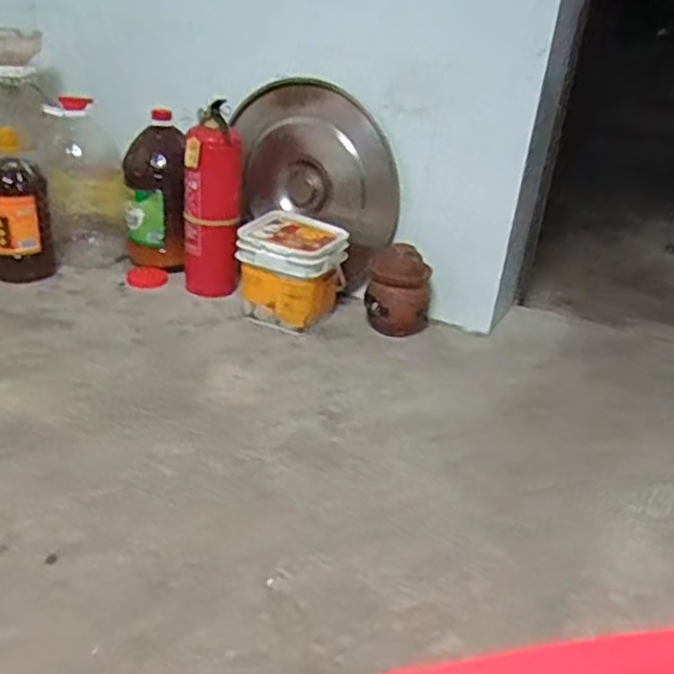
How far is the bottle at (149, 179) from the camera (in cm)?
173.9
